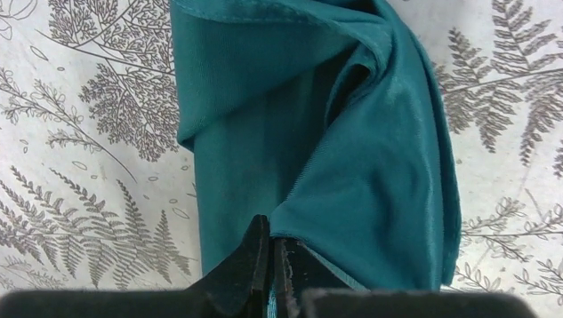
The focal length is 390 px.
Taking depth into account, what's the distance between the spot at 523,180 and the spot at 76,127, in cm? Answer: 19.9 centimetres
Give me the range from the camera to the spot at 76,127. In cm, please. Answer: 18.8 centimetres
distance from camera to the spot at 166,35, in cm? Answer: 15.1 centimetres
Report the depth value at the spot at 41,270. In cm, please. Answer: 27.0 centimetres
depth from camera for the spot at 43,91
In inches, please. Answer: 7.2 inches
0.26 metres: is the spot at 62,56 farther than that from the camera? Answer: No
